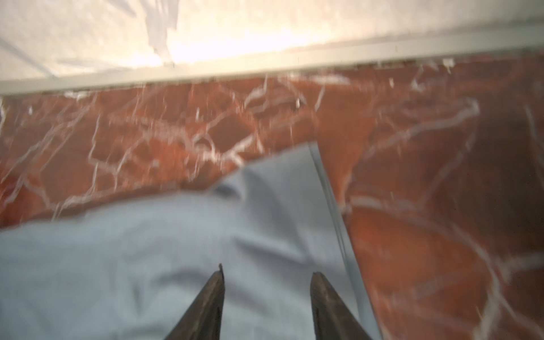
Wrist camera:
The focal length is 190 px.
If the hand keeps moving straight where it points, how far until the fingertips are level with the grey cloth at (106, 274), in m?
0.064 m
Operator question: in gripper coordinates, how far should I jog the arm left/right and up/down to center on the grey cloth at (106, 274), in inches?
left: 6.0 in, down: 3.2 in
